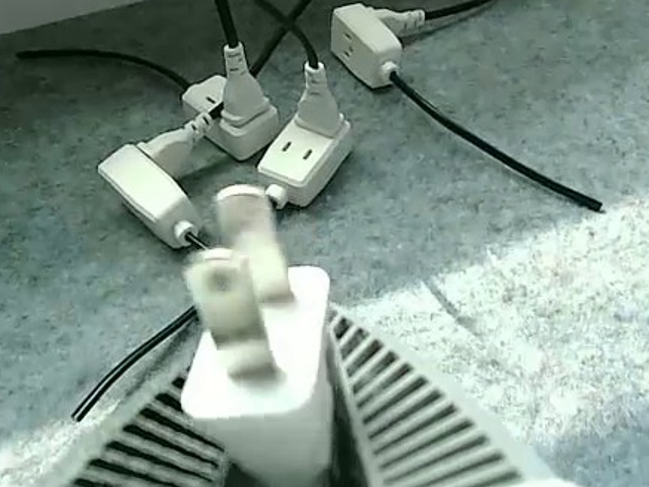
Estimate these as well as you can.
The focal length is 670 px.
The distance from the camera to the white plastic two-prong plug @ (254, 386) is 8.6 centimetres.
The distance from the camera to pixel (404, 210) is 32.1 centimetres.
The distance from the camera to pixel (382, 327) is 28.1 centimetres.
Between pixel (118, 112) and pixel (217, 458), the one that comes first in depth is pixel (217, 458).
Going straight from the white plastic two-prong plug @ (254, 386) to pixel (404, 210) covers 24.2 centimetres.
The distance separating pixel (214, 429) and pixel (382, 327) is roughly 19.8 centimetres.
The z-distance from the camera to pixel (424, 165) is 33.9 centimetres.
